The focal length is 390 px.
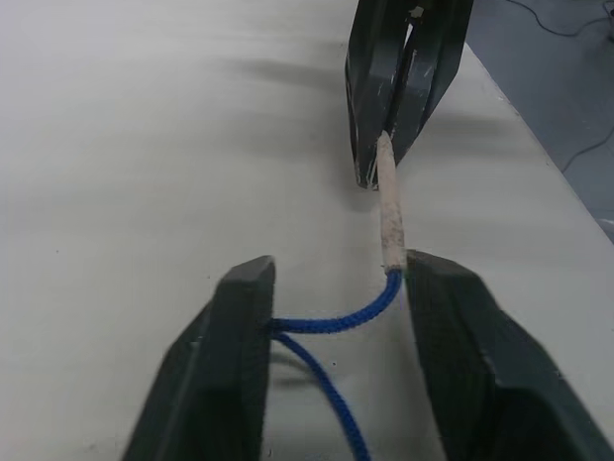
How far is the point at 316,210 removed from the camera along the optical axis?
0.126 metres

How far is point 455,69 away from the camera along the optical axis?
11.8 centimetres

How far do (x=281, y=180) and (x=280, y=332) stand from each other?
5.8 centimetres

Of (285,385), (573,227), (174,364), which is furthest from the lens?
(573,227)

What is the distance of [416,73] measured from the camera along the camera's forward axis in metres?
0.114

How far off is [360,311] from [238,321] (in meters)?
0.037

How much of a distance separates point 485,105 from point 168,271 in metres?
0.152

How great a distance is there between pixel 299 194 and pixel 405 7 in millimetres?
65

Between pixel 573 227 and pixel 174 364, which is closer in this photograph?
pixel 174 364

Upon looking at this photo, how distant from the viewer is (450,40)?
11.7 centimetres

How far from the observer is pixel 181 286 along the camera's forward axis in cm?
10.7

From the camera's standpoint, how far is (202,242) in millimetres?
117

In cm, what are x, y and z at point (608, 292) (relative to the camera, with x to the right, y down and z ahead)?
(9.2, 1.9, 11.8)

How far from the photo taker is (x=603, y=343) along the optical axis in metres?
0.107

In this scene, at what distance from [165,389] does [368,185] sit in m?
0.089

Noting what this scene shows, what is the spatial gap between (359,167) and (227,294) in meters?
0.064

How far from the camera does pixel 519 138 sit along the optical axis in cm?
16.4

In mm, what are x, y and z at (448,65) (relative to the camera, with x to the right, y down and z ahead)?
(43, -50, 118)

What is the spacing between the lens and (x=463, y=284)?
2.84 inches

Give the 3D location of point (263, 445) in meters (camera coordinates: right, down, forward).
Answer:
(-0.009, 0.046, 0.084)

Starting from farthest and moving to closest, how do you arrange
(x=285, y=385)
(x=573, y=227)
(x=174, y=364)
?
(x=573, y=227) → (x=285, y=385) → (x=174, y=364)

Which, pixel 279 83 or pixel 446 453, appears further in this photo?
pixel 279 83

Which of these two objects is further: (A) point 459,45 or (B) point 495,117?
(B) point 495,117
